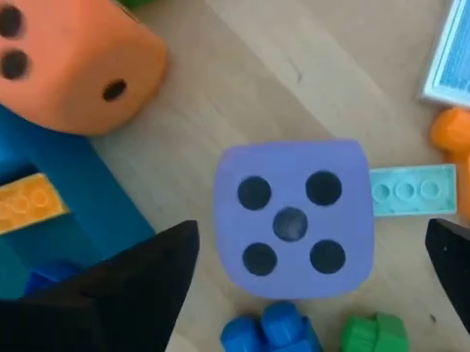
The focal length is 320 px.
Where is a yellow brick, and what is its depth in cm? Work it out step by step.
Position in the image: (21, 206)
Endpoints: (12, 181), (28, 226)
Size in the image = √((28 - 12)² + (226 - 181)²) = 48 px
Real size ≈ 3.5 cm
Distance from the camera = focal length × real size / size in the image = 320 × 3.5 / 48 = 23.3 cm
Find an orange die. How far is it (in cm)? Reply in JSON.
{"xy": [60, 68], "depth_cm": 16.0}
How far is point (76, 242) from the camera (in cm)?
24.6
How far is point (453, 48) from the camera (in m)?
0.200
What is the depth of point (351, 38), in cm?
22.0
